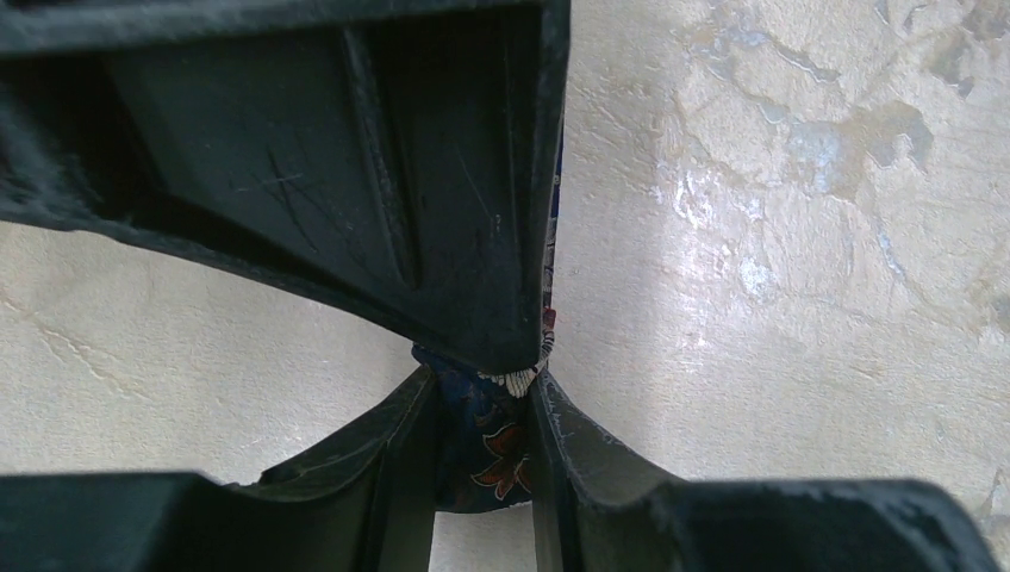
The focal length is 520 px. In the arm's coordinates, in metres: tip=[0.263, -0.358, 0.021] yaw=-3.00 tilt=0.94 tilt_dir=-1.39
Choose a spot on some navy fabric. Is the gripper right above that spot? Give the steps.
Navy fabric: pixel (482, 446)
Spot straight below the gripper: (486, 373)
Offset right in the picture ≈ 0.000 m
Offset up in the picture ≈ -0.018 m
Picture right, in the arm's axes = (cos(yaw), sin(yaw)) = (cos(-3.00), sin(-3.00)) = (-0.990, -0.141)
Picture up, in the arm's axes = (-sin(yaw), cos(yaw)) = (0.141, -0.990)
Move = offset right · picture right + offset up · picture up = 0.000 · (-0.990, -0.141) + (-0.018) · (0.141, -0.990) = (-0.003, 0.018) m
Target = tip + move = (0.263, -0.358) + (-0.003, 0.018) = (0.260, -0.340) m
Length of the move = √((-0.003)² + 0.018²) = 0.018 m
Lined up (within 0.02 m)? 0.018 < 0.02, so yes
